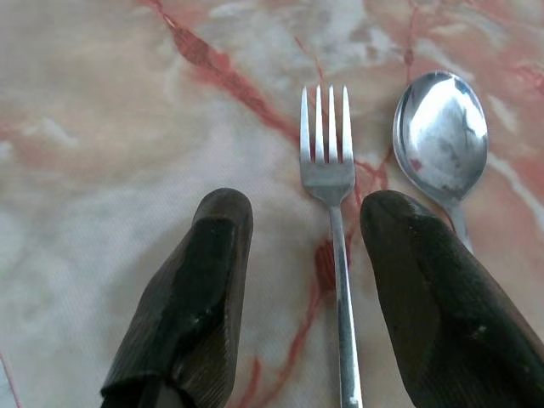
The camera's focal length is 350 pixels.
**Question:** Is it the case that the point at (310, 157) lies farther from the camera than the point at (44, 42)? Yes or no?
**Answer:** no

**Question:** Is it the case that the point at (388, 196) lies farther from the camera than the silver metal fork @ (332, 212)? Yes or no?
**Answer:** no

**Question:** Is it the case that the point at (407, 122) lies farther from the camera than the point at (301, 374)? Yes or no?
**Answer:** yes

**Question:** Is it the case that the shiny silver spoon @ (440, 136) lies farther from the camera than the point at (311, 52)? Yes or no?
**Answer:** no

**Question:** Distance of the point at (93, 272) from the lens? No need to be exact.
**Answer:** 5 inches

